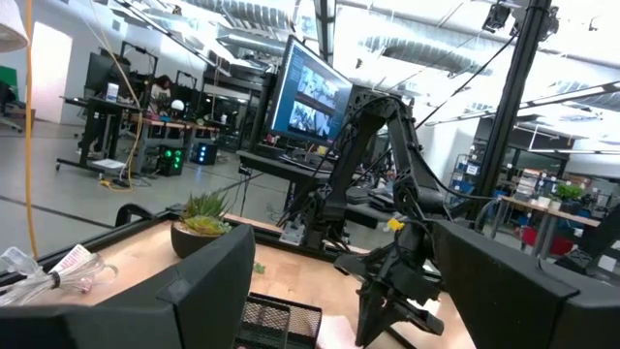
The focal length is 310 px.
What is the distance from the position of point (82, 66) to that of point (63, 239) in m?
3.891

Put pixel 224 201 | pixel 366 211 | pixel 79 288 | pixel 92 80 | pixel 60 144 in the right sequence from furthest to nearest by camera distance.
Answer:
pixel 60 144, pixel 92 80, pixel 366 211, pixel 224 201, pixel 79 288

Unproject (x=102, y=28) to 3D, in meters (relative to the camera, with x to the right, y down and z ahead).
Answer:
(-3.232, -2.294, 4.770)

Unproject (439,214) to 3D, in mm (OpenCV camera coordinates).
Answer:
(204, 59, 503)

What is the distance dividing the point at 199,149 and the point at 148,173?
0.931 m

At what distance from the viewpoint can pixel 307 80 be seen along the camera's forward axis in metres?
1.471

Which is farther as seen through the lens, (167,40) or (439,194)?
(167,40)

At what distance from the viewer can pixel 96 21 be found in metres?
4.735

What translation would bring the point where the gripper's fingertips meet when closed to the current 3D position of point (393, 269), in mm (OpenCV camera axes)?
(107, 113, 341)

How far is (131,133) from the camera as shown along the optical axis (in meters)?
4.074

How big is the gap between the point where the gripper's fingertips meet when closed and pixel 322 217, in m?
0.652

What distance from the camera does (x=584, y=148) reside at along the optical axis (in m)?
4.762

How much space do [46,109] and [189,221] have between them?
18.655 ft

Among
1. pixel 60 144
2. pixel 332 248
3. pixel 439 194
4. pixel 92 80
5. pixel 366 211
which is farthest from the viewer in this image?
pixel 60 144

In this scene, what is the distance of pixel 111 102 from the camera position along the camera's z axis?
354.8 cm

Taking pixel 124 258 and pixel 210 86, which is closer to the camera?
pixel 124 258

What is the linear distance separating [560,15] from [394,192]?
429.0cm

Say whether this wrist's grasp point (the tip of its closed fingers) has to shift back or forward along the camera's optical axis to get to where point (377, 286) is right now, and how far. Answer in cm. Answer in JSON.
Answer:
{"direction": "forward", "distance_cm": 35.5}

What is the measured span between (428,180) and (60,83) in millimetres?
5990

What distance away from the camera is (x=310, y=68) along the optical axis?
57.71 inches

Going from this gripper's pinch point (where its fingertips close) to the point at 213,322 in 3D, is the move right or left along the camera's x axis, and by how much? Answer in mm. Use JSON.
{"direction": "left", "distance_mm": 33}

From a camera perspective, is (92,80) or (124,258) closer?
(124,258)

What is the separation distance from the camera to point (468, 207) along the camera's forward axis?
733mm

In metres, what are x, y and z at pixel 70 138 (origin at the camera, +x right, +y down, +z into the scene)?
(-3.899, -0.640, 4.996)

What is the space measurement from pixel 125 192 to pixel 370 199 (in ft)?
10.680

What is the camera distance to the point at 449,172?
4.908 metres

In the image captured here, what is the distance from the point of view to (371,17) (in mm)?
4112
